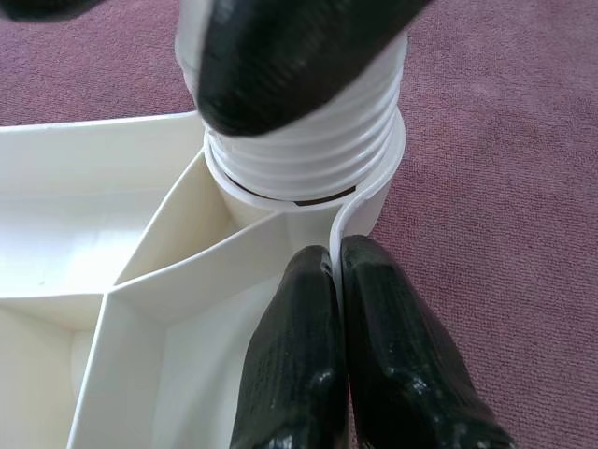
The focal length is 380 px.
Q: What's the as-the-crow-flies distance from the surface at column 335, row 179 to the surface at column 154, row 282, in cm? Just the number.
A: 7.3
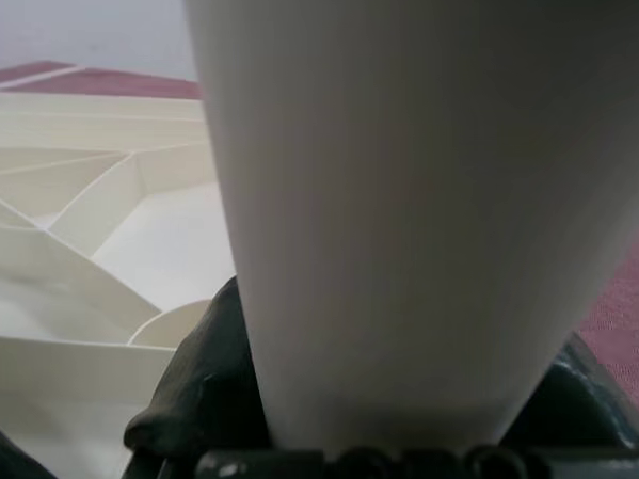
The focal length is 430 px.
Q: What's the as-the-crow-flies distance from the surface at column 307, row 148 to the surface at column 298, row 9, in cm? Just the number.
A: 1.5
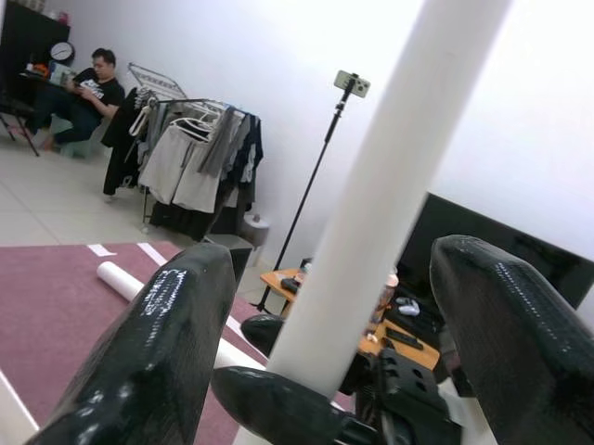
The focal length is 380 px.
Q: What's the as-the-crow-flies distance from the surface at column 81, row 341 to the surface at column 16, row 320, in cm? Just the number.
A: 7.5
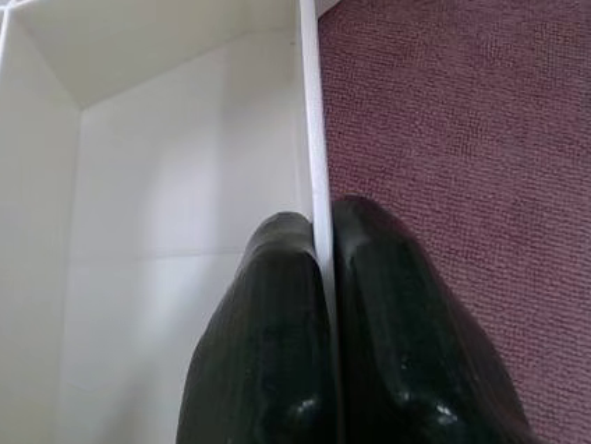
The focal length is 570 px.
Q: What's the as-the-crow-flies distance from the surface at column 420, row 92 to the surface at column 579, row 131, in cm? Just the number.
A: 4.1
